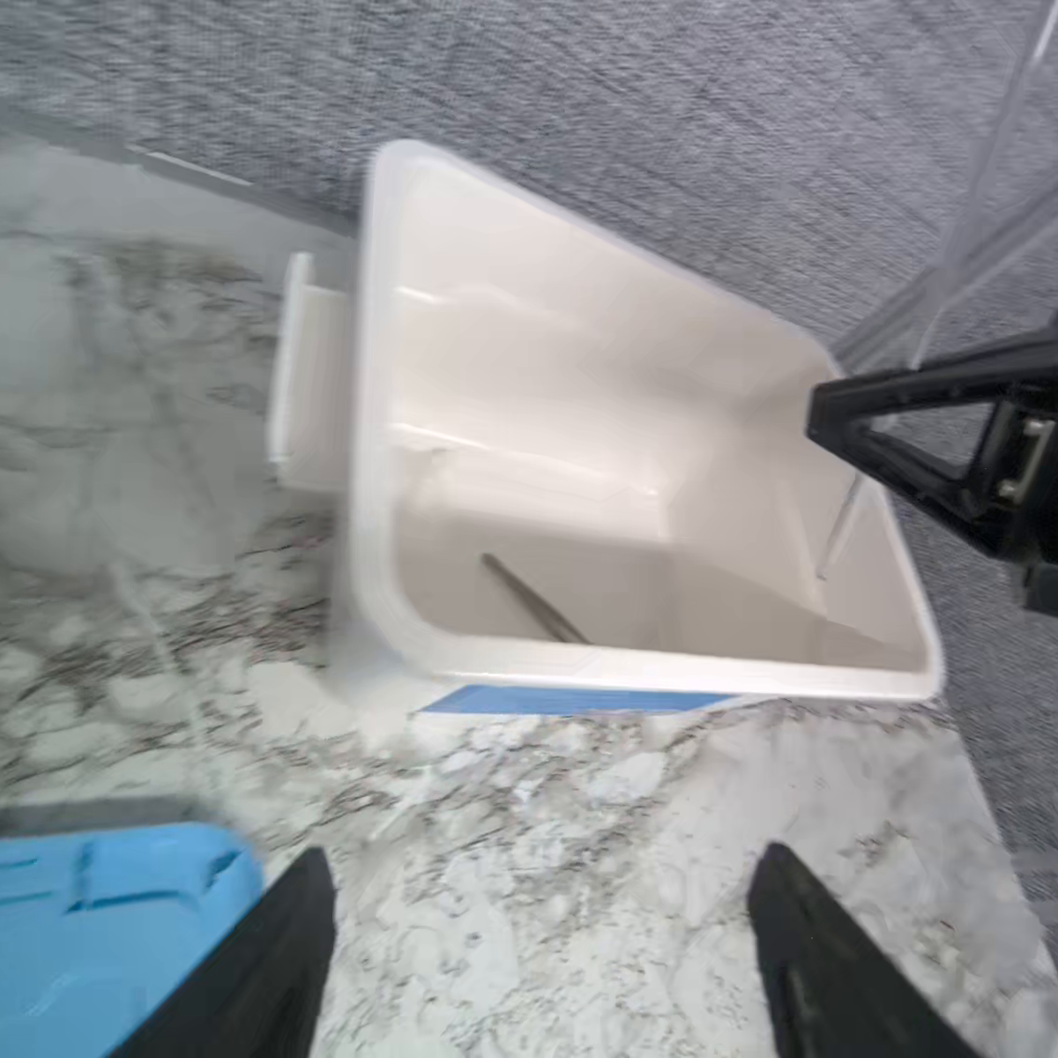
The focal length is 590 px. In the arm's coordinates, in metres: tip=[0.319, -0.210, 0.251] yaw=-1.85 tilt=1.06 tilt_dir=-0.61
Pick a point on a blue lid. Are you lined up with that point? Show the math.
Blue lid: at (19, 949)
Going straight down, the gripper lands at: (275, 895)
Gap right in the image ≈ -0.090 m
Gap up in the image ≈ -0.015 m
Image right, in the arm's axes = (cos(yaw), sin(yaw)) = (cos(-1.85), sin(-1.85)) = (-0.276, -0.961)
Image up, in the arm's axes = (-sin(yaw), cos(yaw)) = (0.961, -0.276)
Move = gap right * image right + gap up * image up = -0.090 * (-0.276, -0.961) + (-0.015) * (0.961, -0.276) = (0.010, 0.091) m
New position = tip + move = (0.319, -0.210) + (0.010, 0.091) = (0.329, -0.119) m
Distance to move = sqrt(0.010^2 + 0.091^2) = 0.092 m
Lined up (within 0.02 m)? 0.092 >= 0.02, so no
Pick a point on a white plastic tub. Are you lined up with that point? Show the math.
White plastic tub: at (578, 398)
Going straight down, the gripper lands at: (275, 895)
Gap right in the image ≈ 0.137 m
Gap up in the image ≈ 0.291 m
Image right, in the arm's axes = (cos(yaw), sin(yaw)) = (cos(-1.85), sin(-1.85)) = (-0.276, -0.961)
Image up, in the arm's axes = (-sin(yaw), cos(yaw)) = (0.961, -0.276)
Move = gap right * image right + gap up * image up = 0.137 * (-0.276, -0.961) + 0.291 * (0.961, -0.276) = (0.242, -0.212) m
New position = tip + move = (0.319, -0.210) + (0.242, -0.212) = (0.561, -0.422) m
Distance to move = sqrt(0.242^2 + (-0.212)^2) = 0.322 m
Lined up (within 0.02 m)? 0.322 >= 0.02, so no
